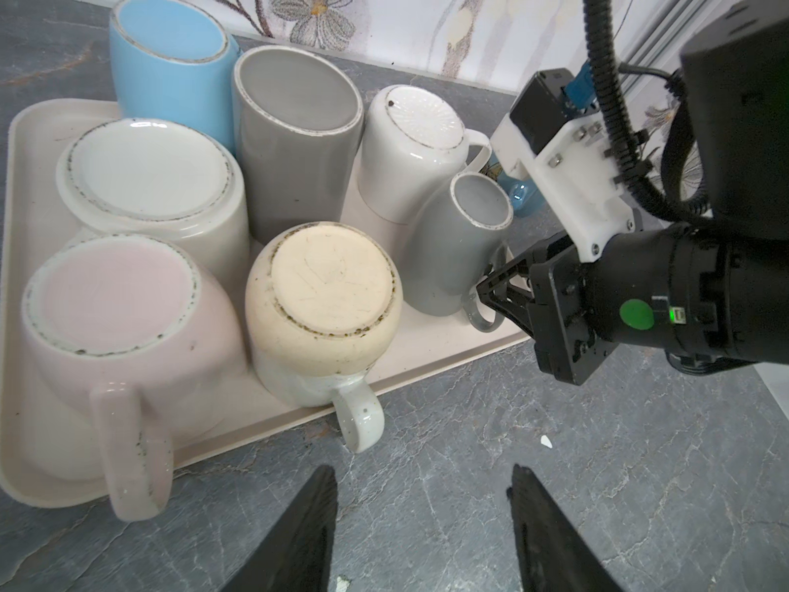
Scanning the image from right to left, is the tall grey mug seen at (299, 103) passed before the light blue mug seen at (174, 52)?
Answer:
Yes.
Swinging the camera to the right, is the tray seen at (46, 457) lost from view later or earlier than the middle of the current shot?
Answer:
Earlier.
If the camera pans left, will the tray seen at (46, 457) drift toward the middle of the frame?
Answer:
Yes.
In Hebrew reading order, which of the light blue mug seen at (174, 52) or the tall grey mug seen at (299, 103) would be read first?
Answer:
The tall grey mug.
